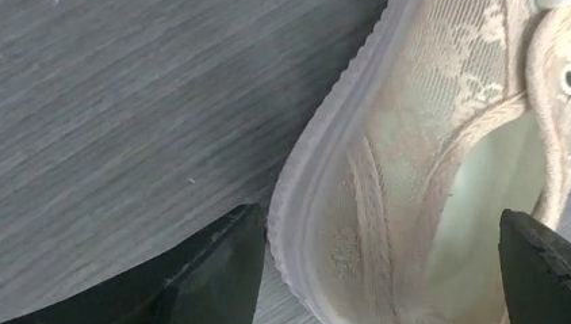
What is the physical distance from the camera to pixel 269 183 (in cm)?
22.0

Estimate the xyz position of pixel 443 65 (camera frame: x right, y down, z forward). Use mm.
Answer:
(42, -26, 150)

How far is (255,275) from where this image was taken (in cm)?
14.5

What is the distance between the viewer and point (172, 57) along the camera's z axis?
0.21 meters

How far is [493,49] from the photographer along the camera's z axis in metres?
0.15

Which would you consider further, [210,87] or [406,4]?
[210,87]

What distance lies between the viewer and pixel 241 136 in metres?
0.22

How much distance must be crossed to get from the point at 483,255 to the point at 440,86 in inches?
1.88

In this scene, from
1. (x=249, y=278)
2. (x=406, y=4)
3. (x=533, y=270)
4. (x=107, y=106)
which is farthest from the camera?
(x=107, y=106)

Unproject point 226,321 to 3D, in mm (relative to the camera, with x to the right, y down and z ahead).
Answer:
(-11, 31, 120)

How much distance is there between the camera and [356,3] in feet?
0.69

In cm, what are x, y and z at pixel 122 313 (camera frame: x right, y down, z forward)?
(-2.1, 2.0, 8.5)

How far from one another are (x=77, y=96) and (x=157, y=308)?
137mm

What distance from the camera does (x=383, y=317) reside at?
0.504ft

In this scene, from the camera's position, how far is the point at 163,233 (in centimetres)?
22.0

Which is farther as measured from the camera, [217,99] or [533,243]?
[217,99]

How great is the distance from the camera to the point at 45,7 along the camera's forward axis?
202 millimetres

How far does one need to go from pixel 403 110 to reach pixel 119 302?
9.0cm

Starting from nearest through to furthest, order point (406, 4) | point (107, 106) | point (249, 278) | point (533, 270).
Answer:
1. point (533, 270)
2. point (249, 278)
3. point (406, 4)
4. point (107, 106)

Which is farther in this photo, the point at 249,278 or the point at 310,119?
the point at 310,119

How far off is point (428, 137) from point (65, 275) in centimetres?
14.0

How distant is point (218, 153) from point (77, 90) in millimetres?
50

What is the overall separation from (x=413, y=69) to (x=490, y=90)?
0.02 metres
